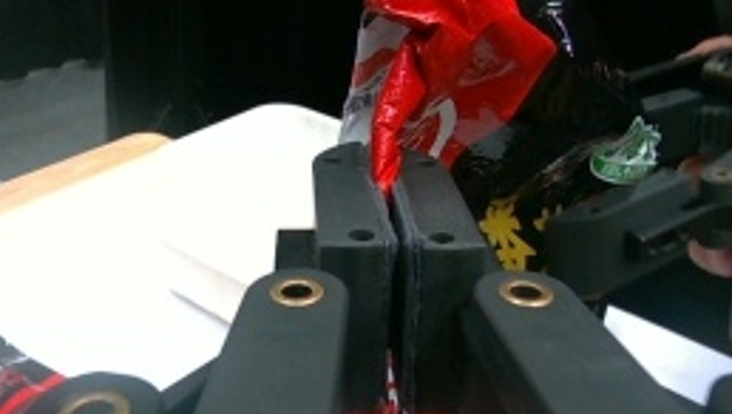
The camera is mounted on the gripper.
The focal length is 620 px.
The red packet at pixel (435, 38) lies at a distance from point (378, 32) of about 1 centimetre.
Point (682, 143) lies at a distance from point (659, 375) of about 23 centimetres.
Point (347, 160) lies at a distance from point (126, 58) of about 146 centimetres.
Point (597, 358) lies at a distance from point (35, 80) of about 265 centimetres.
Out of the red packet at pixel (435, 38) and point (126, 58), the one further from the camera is point (126, 58).
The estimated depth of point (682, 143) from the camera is 21 centimetres.
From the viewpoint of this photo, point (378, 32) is 11 centimetres away.
